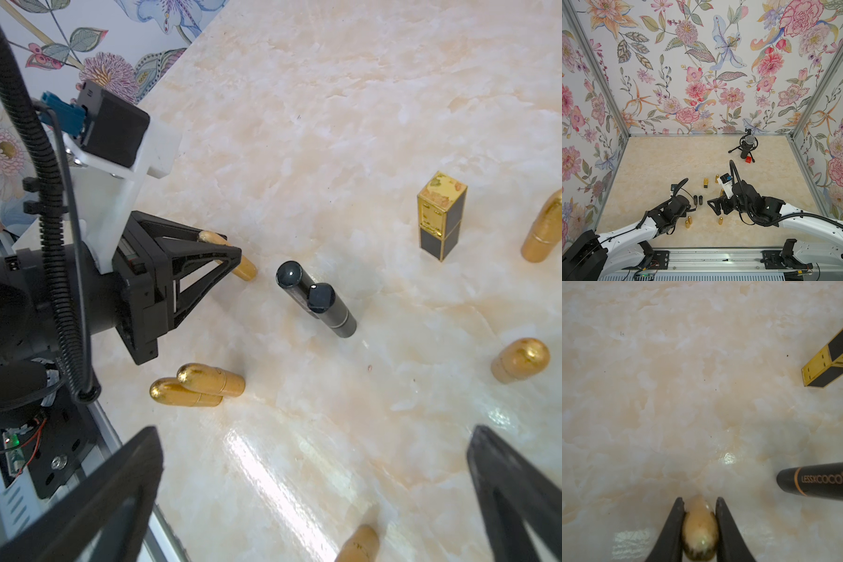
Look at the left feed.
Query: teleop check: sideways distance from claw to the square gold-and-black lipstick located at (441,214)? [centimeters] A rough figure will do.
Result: Right 8cm.
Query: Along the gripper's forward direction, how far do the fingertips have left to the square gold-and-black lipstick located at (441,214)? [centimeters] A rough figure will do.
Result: 14cm.
